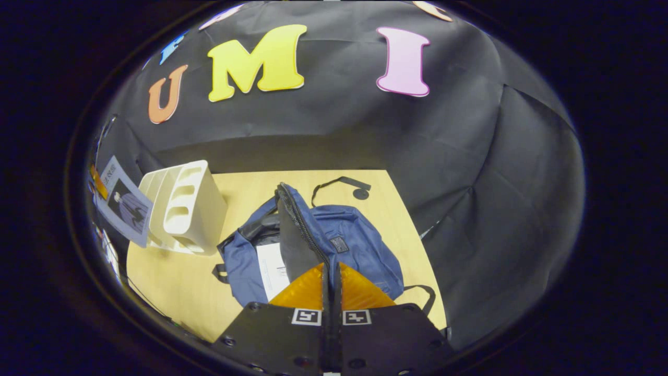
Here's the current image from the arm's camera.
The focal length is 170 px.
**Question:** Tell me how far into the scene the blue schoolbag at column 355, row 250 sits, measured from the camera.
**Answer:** Approx. 14.3 in

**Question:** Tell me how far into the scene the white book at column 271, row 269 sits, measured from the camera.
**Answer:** Approx. 14.6 in

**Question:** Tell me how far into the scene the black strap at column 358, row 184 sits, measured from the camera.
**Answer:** Approx. 24.6 in

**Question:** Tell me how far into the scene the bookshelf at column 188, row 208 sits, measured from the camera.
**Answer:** Approx. 12.1 in

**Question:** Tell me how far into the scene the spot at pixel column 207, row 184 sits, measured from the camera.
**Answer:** Approx. 15.5 in

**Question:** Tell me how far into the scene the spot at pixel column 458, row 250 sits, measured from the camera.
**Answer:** Approx. 26.7 in

